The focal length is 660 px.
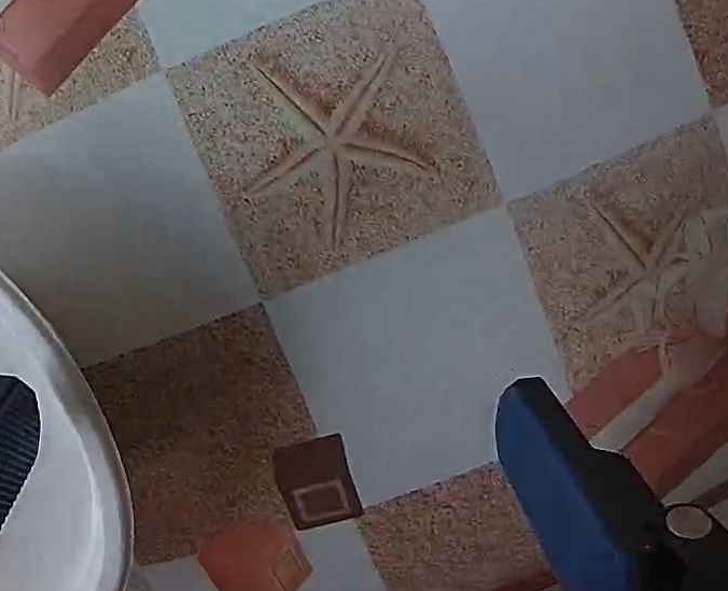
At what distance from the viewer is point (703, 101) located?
0.14m

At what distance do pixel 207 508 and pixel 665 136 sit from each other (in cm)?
13.8

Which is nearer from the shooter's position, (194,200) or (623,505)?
(623,505)

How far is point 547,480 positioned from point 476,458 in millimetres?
59

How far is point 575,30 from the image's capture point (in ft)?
0.43

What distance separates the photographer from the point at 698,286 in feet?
0.48

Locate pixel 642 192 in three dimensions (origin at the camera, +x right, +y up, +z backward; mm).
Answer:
(63, 21, -140)

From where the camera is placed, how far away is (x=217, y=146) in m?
0.13

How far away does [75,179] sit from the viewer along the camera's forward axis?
13.4 cm

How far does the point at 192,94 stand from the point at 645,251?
0.11m

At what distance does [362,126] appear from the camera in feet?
0.44

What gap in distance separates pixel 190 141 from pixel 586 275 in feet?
0.30

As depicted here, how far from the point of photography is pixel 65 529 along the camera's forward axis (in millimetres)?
141

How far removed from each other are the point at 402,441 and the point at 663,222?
0.08 meters

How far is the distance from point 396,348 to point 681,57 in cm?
9.2

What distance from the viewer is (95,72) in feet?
0.42

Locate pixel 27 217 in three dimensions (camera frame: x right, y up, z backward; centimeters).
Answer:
(-7.5, 1.6, -13.5)

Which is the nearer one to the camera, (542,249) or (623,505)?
(623,505)

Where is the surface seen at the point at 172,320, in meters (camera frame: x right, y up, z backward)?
(-0.042, -0.006, -0.143)

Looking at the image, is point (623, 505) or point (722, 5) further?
point (722, 5)

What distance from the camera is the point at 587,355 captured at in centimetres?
14.9
